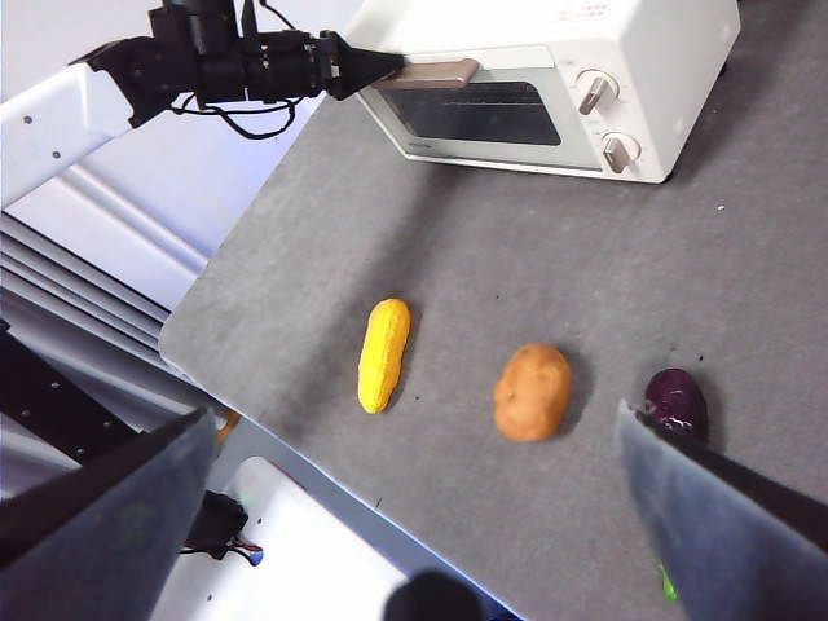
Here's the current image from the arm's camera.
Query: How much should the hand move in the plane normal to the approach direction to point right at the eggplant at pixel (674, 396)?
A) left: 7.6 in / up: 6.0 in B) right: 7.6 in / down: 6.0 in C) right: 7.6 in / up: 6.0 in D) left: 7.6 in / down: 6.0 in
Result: B
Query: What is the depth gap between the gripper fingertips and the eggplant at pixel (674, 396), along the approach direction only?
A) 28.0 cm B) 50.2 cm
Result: A
